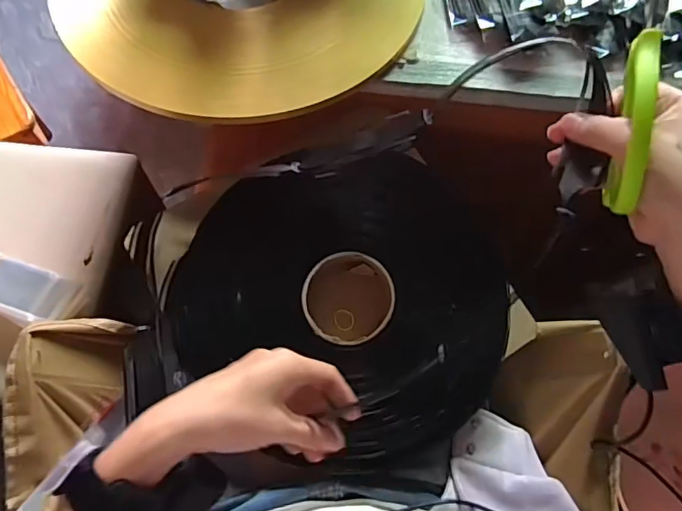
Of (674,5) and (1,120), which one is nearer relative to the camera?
(674,5)

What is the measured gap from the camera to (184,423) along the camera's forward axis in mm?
288

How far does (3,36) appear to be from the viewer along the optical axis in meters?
1.26

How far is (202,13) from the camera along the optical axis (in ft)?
1.69

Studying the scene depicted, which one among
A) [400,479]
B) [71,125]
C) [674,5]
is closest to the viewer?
[400,479]

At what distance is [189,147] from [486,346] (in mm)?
804

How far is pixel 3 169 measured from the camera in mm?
669

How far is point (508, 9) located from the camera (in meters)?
0.50

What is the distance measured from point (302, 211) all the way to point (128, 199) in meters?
0.34

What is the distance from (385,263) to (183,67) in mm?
267

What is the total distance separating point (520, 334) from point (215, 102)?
0.36 metres

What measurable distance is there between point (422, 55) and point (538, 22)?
112 mm

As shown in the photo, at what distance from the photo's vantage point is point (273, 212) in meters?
0.45

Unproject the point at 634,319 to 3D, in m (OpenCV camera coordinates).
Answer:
(0.187, 0.041, 0.324)

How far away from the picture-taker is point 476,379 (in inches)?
17.27

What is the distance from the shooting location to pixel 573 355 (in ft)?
1.56

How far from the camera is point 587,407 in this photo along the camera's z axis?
18.26 inches

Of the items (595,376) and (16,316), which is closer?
(595,376)

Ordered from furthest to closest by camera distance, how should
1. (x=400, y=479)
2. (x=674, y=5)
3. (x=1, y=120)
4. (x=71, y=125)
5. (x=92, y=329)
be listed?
(x=71, y=125)
(x=1, y=120)
(x=674, y=5)
(x=92, y=329)
(x=400, y=479)

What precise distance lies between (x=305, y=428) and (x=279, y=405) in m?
0.03

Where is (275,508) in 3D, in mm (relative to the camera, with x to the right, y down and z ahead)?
(-53, 205, 411)

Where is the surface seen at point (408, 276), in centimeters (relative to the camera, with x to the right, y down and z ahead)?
(5.9, 1.8, 45.1)

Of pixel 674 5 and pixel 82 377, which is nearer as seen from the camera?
pixel 82 377
